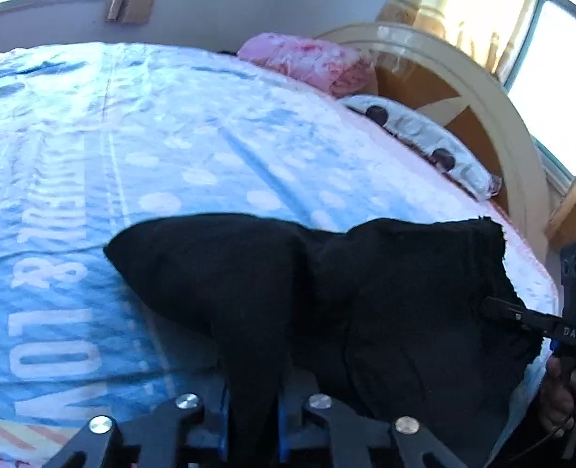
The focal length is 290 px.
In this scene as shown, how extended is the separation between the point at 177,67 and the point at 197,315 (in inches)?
28.60

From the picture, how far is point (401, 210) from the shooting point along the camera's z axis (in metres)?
0.35

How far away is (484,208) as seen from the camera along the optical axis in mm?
682

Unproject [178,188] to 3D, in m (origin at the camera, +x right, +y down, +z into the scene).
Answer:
(-0.087, -0.039, 0.217)

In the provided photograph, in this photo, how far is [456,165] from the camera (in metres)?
0.77

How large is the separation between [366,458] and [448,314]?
159 mm

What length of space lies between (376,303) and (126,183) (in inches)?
7.89

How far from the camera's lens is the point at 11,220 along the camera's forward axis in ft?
0.40

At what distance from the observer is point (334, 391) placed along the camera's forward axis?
0.416 feet

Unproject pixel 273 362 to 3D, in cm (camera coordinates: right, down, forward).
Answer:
(-0.4, 4.5, 9.3)

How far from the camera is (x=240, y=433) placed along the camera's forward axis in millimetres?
74

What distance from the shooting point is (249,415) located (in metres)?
0.08

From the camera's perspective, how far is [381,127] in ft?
2.94

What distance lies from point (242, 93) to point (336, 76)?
0.72 meters

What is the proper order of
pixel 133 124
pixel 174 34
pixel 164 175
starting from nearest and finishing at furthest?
pixel 164 175, pixel 133 124, pixel 174 34

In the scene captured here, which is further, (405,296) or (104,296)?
(405,296)

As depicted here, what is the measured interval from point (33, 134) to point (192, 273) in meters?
0.27

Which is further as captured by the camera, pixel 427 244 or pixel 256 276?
pixel 427 244

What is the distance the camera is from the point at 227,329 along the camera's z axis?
9.9 centimetres

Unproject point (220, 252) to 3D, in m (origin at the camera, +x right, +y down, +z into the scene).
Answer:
(-0.029, 0.008, 0.120)

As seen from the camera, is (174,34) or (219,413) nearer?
(219,413)

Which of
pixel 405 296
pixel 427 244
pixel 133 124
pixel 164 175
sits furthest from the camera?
pixel 133 124

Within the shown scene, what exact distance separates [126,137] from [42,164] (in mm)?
97
